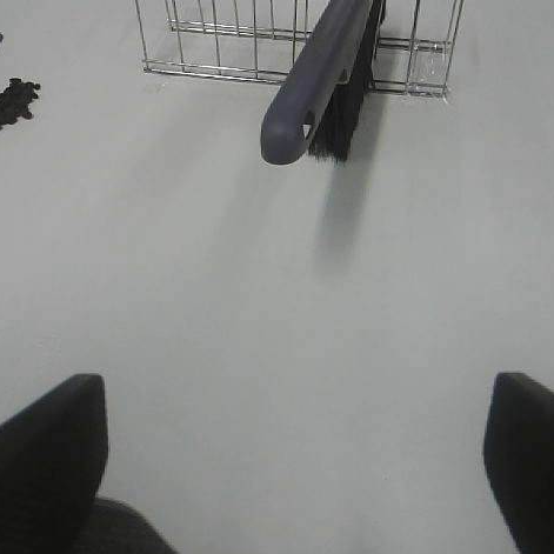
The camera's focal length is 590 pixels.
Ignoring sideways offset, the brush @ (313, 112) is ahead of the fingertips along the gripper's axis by 25.8 cm.
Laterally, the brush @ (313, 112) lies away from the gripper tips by 1.5 cm right.
